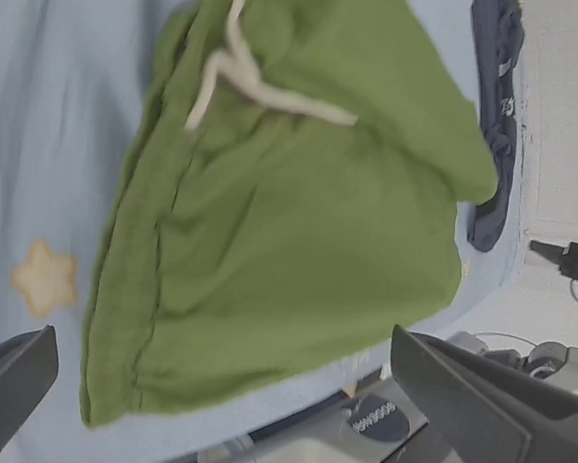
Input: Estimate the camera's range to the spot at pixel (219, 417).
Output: Estimated at 25.1 cm.
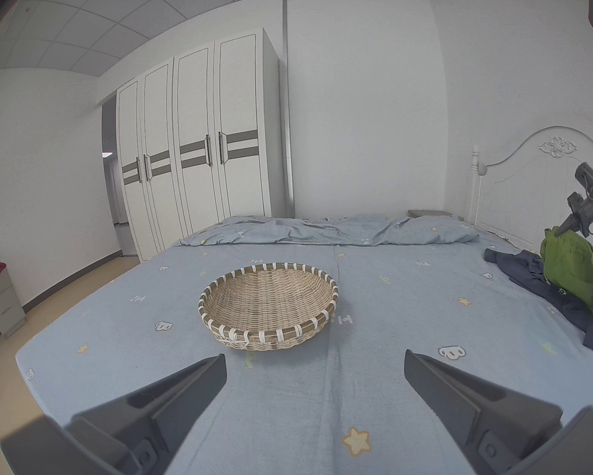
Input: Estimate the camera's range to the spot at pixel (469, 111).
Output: Estimated at 107.5 cm.
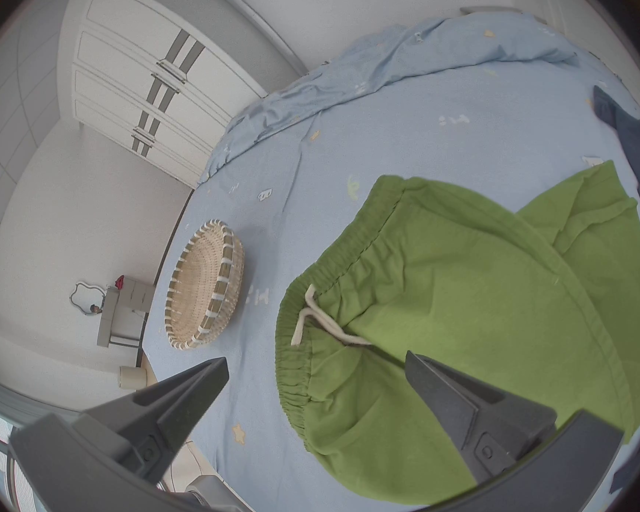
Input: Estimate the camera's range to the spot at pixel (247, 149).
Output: Estimated at 66.4 cm.
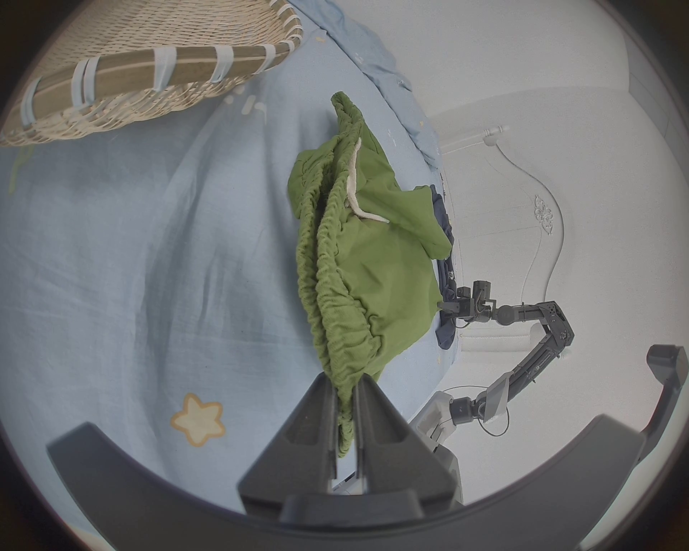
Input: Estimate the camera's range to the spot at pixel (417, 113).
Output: Estimated at 56.3 cm.
